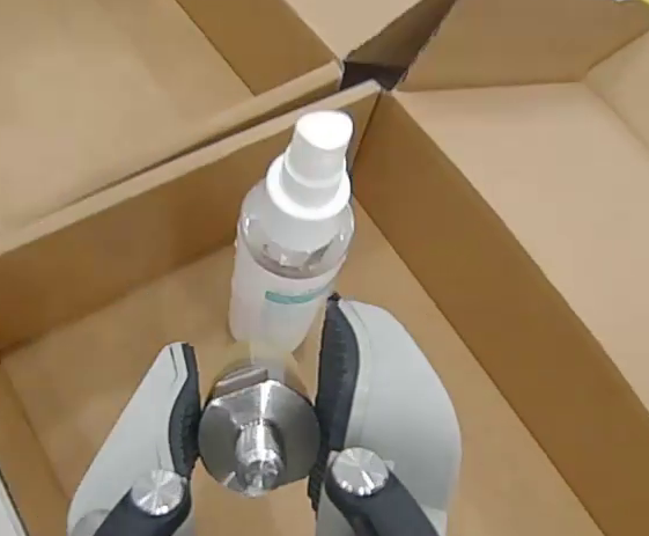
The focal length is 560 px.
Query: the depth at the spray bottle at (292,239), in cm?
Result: Roughly 18 cm from the viewpoint.
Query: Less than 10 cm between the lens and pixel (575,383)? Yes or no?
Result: No.
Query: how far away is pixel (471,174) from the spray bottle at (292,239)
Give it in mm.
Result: I get 109 mm.
